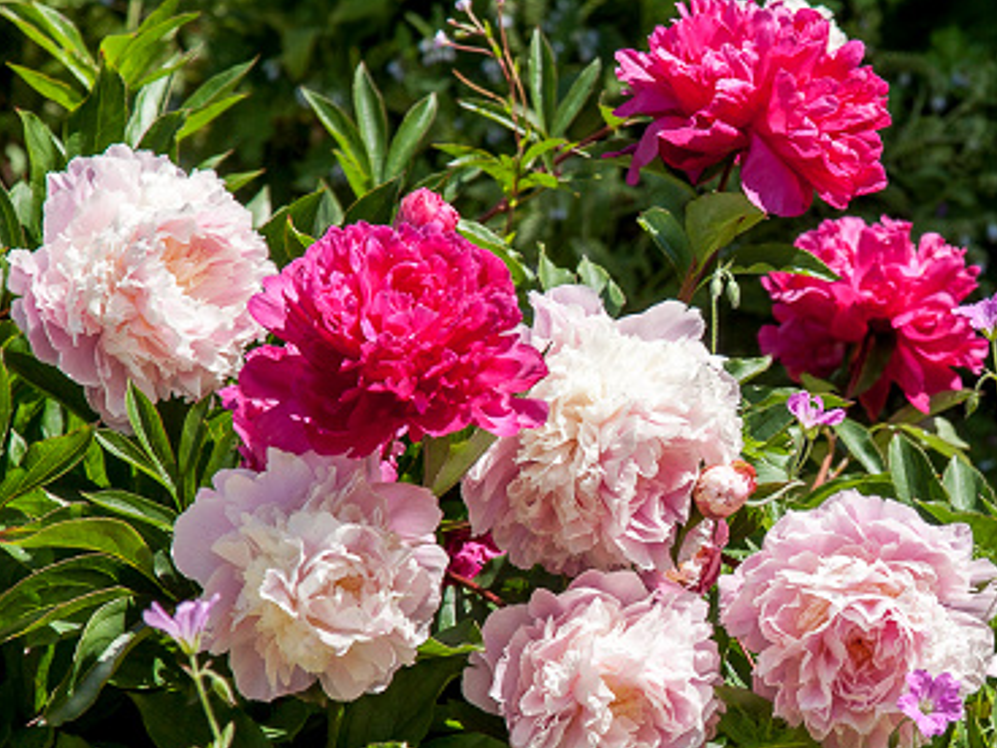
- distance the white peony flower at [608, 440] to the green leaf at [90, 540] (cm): 24
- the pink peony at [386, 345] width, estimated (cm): 14
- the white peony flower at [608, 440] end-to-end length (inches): 6
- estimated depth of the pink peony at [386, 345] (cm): 123
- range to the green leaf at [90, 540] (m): 1.30
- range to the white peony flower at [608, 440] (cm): 130
